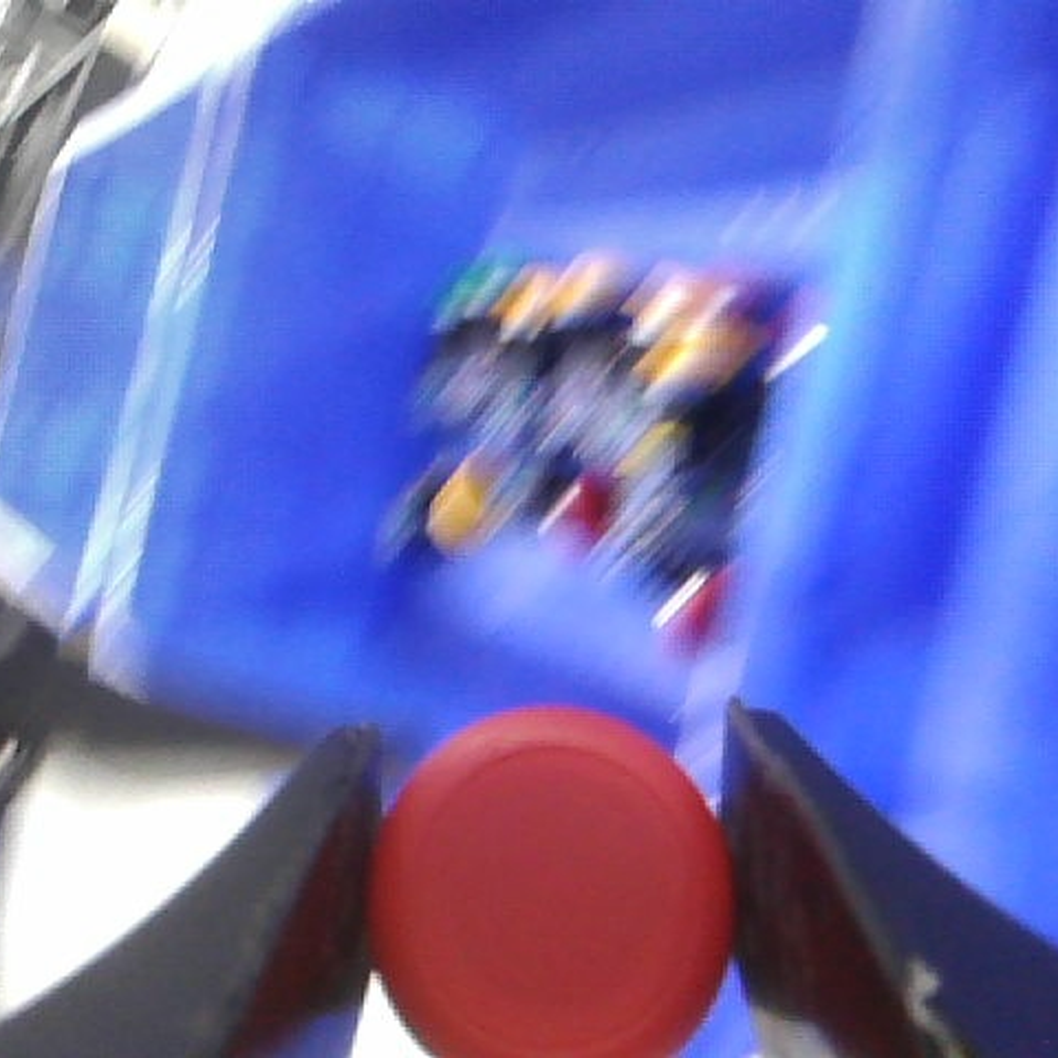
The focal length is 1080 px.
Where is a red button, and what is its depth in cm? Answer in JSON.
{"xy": [554, 880], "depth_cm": 9.8}
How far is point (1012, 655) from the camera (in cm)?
16.3
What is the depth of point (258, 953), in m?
0.074
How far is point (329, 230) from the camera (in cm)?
51.6
